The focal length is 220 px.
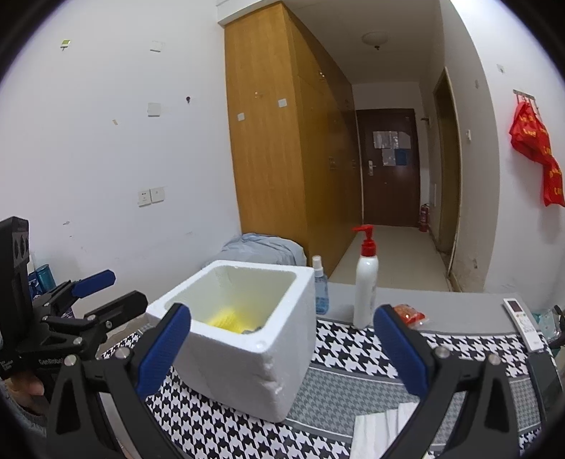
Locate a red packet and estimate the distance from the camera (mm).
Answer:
(409, 314), 359 mm

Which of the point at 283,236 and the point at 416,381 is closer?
the point at 416,381

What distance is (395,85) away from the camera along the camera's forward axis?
2.81m

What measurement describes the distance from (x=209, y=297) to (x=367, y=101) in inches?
157.16

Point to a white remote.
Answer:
[522,321]

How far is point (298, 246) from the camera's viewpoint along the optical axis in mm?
1537

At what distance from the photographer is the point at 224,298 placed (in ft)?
1.19

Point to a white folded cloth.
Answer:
(385, 429)

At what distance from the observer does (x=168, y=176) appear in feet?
3.89

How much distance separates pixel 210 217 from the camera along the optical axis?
1519 millimetres

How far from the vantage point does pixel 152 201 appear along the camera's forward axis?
110.4cm

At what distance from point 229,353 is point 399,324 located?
0.530 ft

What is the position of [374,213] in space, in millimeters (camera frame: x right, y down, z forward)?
(1624, -297, 3659)

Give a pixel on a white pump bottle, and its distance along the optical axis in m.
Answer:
[366,285], 0.356 m

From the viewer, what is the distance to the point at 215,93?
141.8cm

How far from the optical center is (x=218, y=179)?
1.56 meters

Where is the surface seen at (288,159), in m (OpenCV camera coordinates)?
(0.039, -0.479, 1.459)

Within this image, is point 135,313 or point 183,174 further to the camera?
point 183,174

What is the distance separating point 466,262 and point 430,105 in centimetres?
223.6

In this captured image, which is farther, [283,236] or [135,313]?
[283,236]

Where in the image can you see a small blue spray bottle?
[320,292]

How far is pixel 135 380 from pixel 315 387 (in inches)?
11.95
